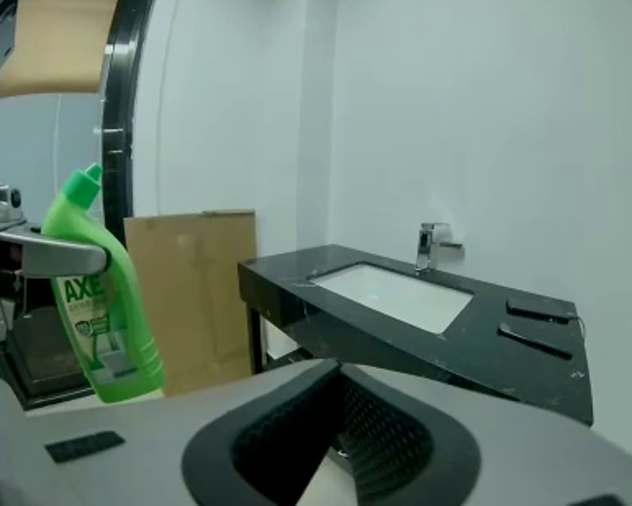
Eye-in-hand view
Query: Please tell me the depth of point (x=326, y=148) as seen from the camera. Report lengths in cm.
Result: 108.5 cm.
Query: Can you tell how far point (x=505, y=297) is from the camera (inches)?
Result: 22.4 in.
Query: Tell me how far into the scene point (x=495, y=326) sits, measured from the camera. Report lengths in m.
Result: 0.438 m.
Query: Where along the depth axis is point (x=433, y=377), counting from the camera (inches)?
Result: 14.2 in.
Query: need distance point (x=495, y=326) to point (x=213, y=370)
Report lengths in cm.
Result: 130.2 cm.
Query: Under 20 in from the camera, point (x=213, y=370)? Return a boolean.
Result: False
